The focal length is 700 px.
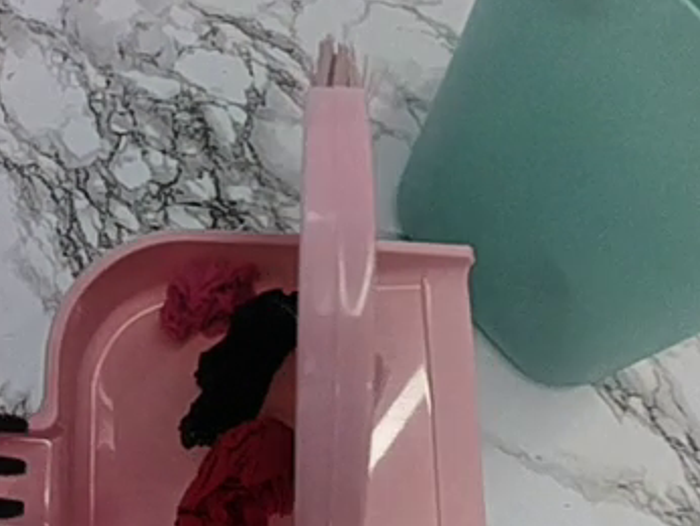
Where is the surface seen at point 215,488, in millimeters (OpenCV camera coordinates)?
(-34, 58, 171)

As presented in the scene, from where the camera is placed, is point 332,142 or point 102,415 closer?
point 332,142

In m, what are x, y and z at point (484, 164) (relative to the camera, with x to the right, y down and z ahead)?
(0.064, -0.047, 0.326)

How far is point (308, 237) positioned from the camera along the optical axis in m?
0.088

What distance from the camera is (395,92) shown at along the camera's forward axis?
19.33 inches

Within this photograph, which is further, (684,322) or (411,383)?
(684,322)

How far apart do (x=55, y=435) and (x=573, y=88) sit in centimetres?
21.3

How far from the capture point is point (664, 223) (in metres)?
0.253

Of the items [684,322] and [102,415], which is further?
[684,322]

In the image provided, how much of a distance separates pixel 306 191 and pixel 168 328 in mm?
118

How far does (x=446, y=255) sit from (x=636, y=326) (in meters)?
0.143

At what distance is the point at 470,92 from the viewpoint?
0.313m

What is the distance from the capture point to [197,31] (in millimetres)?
477

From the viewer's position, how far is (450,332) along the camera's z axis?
0.219 metres

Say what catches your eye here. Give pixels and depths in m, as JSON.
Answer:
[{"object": "pink brush", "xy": [330, 326], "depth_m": 0.085}, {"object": "teal bin", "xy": [664, 126], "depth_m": 0.226}]

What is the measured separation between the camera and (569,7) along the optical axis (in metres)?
0.231

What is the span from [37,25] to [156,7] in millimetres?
89

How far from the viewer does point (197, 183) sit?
422mm
